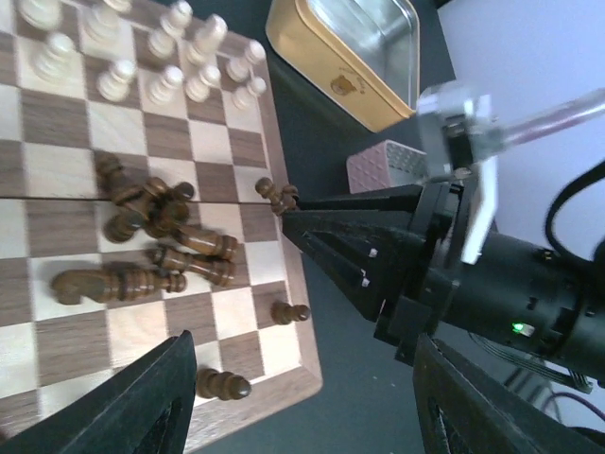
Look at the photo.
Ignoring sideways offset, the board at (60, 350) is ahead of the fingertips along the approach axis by 5.8 centimetres.
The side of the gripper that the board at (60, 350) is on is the left.
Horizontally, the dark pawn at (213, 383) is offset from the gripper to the left.
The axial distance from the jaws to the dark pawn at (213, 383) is 7.2 centimetres.
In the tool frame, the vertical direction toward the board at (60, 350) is down.
